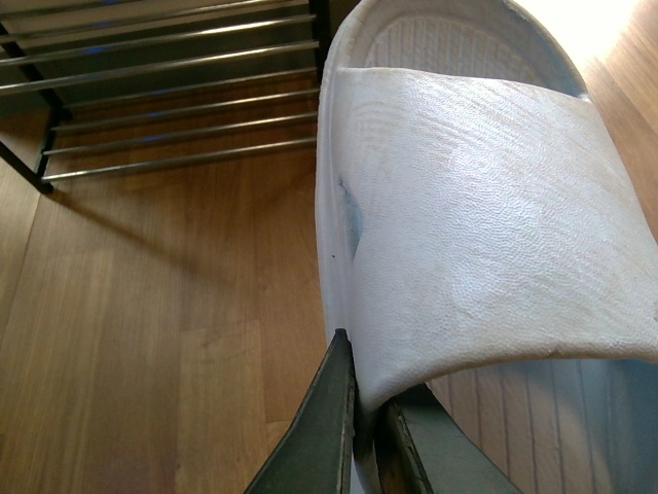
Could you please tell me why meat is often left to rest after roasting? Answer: Resting lets the juices settle back through the meat, so less is lost when it is carved.
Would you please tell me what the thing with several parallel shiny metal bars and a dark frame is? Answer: A metal rack
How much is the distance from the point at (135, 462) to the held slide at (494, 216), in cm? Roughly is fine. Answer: 52 cm
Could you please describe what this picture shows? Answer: A gripper is holding a white slide sandal above a brown wood-look floor, with a metal-barred rack in the upper left.
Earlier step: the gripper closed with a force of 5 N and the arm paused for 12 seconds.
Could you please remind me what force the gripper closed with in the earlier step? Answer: The gripper closed with a force of 5 N.
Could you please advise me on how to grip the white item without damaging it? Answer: Pinch the edge of its side firmly but gently, so the soft strap isn't crushed or torn.
